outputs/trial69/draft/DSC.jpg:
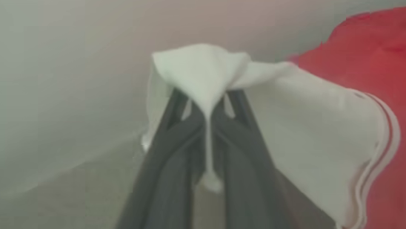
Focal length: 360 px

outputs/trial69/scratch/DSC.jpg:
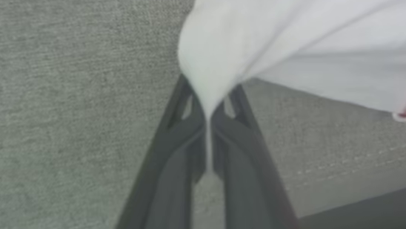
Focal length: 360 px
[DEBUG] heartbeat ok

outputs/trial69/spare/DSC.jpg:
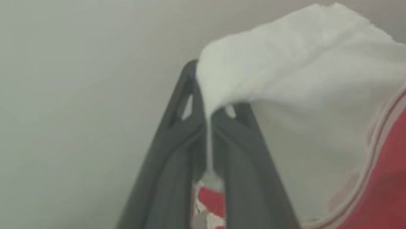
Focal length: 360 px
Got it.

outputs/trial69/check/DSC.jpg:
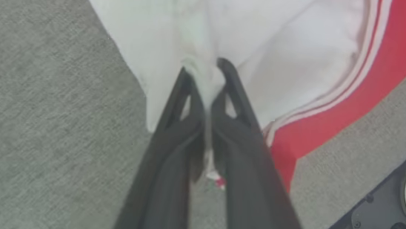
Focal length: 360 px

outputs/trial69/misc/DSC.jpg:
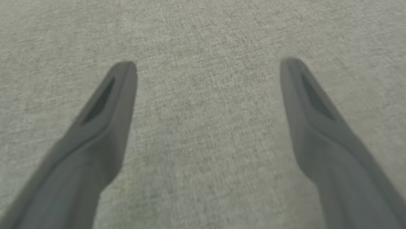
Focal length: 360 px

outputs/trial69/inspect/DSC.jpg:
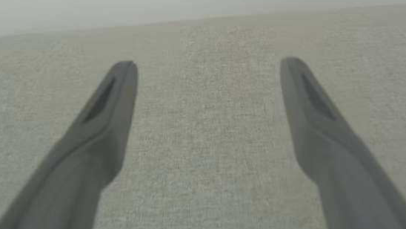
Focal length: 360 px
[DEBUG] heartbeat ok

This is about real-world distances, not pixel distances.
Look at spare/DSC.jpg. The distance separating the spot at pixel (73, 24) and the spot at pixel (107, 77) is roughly 7 cm.
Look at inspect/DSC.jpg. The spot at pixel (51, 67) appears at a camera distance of 36 cm.
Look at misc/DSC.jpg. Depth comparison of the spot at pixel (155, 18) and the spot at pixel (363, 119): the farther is the spot at pixel (155, 18).
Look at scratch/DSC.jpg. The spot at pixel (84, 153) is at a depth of 14 cm.
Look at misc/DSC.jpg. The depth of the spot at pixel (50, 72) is 18 cm.
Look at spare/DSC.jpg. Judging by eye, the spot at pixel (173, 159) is 8 cm from the camera.
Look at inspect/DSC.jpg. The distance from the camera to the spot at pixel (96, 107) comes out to 9 cm.
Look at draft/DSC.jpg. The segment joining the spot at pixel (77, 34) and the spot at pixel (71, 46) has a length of 2 cm.
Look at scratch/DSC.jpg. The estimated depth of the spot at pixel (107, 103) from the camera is 14 cm.
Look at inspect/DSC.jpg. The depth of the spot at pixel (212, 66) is 33 cm.
